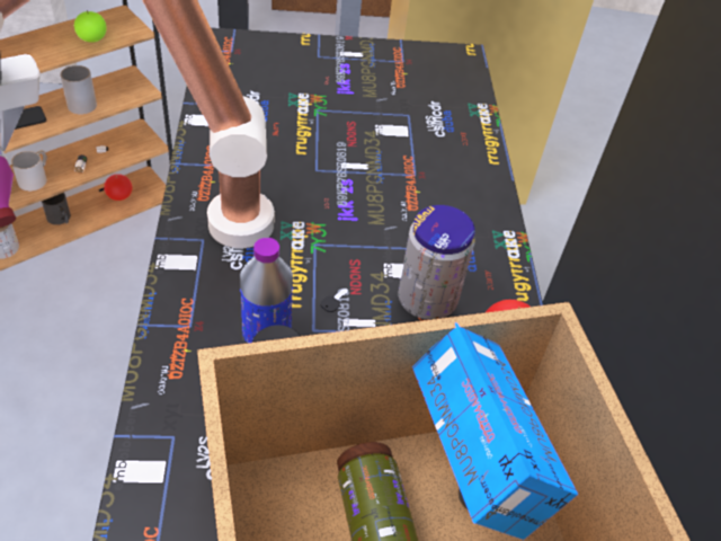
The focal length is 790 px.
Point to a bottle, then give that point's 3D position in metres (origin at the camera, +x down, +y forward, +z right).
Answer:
[265, 290], at (0.024, 0.950, -0.115)

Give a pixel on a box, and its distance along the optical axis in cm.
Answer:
(491, 435), 72.3 cm

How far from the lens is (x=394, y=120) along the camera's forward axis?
1409 millimetres

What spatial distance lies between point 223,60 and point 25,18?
78.10 inches

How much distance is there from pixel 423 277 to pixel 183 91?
2.052m

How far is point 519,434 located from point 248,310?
15.81 inches

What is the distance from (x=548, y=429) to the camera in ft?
3.007

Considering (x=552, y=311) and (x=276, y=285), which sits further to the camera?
(x=276, y=285)

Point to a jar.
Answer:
(436, 262)

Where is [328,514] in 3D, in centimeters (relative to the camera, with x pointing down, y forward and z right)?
(28.0, 90.3, -3.7)

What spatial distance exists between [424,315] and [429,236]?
5.40 inches

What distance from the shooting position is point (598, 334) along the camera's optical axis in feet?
5.965

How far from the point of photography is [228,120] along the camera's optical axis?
1016 millimetres

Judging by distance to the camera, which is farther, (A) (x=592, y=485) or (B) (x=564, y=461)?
(B) (x=564, y=461)

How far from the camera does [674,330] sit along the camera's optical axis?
1457 mm

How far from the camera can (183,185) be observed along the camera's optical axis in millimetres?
1250

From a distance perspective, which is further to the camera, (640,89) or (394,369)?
(640,89)

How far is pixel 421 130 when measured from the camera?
1.397 metres

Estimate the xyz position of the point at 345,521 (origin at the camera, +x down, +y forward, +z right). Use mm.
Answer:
(286, 900, -17)

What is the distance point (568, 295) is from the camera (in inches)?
79.97
